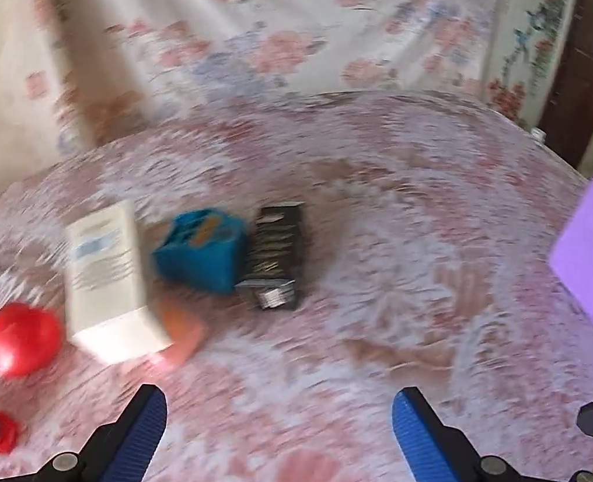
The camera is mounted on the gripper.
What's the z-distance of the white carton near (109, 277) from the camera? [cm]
about 19.6 cm
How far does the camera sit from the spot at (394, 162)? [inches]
about 17.5 in
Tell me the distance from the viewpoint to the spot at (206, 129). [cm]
about 49.8 cm
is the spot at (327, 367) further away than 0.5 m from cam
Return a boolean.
false
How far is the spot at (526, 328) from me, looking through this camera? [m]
about 0.271 m
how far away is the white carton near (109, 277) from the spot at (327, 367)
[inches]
about 6.3 in
